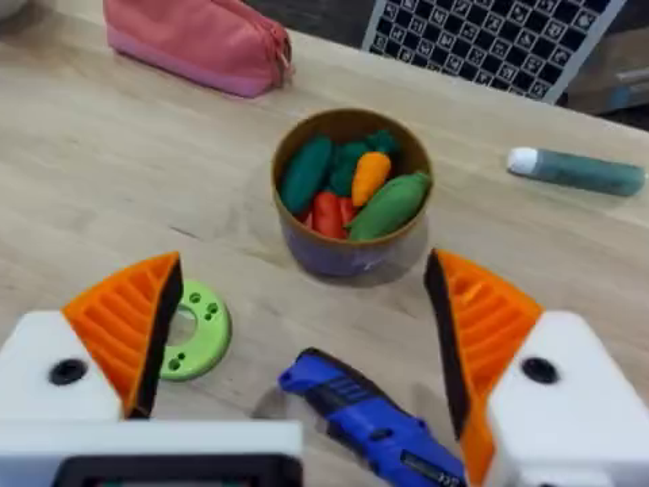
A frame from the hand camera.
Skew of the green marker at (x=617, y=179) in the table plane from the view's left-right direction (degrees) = 12
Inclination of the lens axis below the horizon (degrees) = 62
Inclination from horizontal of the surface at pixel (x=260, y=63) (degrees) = 79
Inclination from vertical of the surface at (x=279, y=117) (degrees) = 90
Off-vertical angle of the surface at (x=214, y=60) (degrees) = 20
